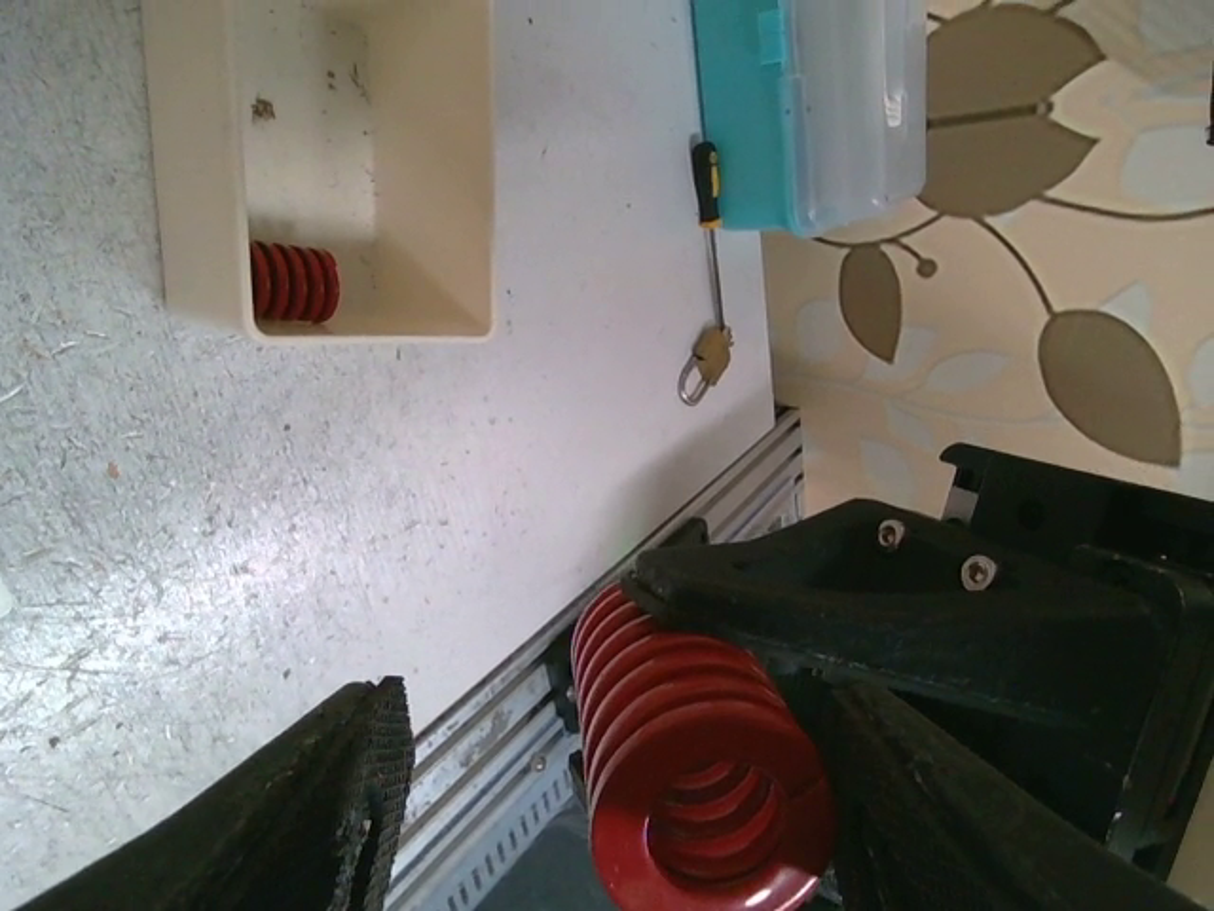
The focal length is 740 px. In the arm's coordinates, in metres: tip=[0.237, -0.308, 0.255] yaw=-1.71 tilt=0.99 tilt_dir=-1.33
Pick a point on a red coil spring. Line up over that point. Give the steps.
Red coil spring: pixel (706, 779)
Going straight down, the gripper lands at: (624, 724)
Gap right in the picture ≈ 0.003 m
Gap up in the picture ≈ -0.006 m
Picture right, in the arm's axes = (cos(yaw), sin(yaw)) = (cos(-1.71), sin(-1.71)) = (-0.139, -0.990)
Picture up, in the arm's axes = (-sin(yaw), cos(yaw)) = (0.990, -0.139)
Move = gap right × picture right + gap up × picture up = 0.003 × (-0.139, -0.990) + (-0.006) × (0.990, -0.139) = (-0.006, -0.002) m
Target = tip + move = (0.237, -0.308) + (-0.006, -0.002) = (0.231, -0.310) m
Length of the move = √((-0.006)² + (-0.002)²) = 0.006 m
Lined up already (within 0.02 m)? 0.006 < 0.02, so yes
